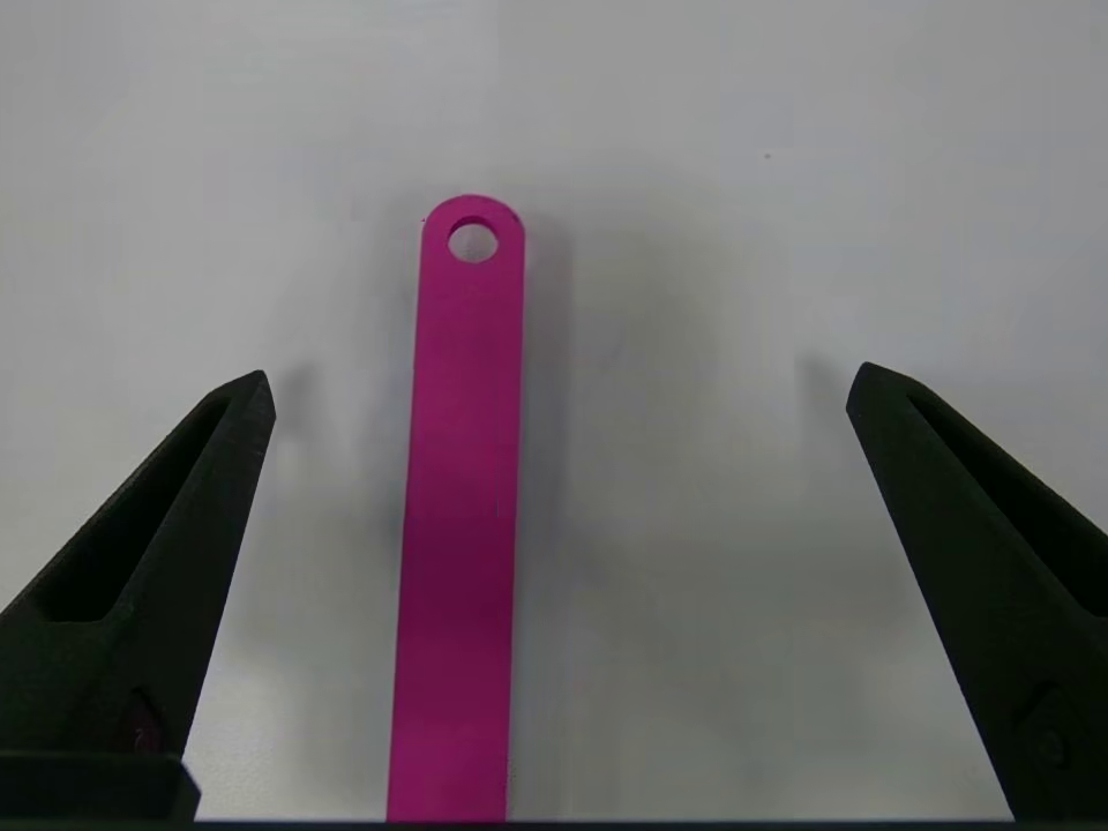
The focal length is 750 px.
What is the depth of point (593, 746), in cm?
14.0
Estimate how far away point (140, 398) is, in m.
0.149
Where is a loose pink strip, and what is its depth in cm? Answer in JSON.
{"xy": [463, 509], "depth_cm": 13.4}
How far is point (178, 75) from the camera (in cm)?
16.4
